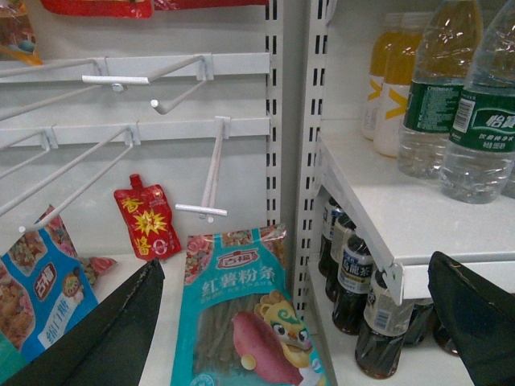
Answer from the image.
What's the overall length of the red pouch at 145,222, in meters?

It's 0.175 m long.

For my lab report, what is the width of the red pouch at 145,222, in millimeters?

Approximately 88 mm.

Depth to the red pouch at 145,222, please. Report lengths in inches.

It's about 23.8 in away.

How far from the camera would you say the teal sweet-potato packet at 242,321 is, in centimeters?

It's 44.6 cm away.

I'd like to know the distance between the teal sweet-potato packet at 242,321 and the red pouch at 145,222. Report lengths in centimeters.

About 28.1 cm.

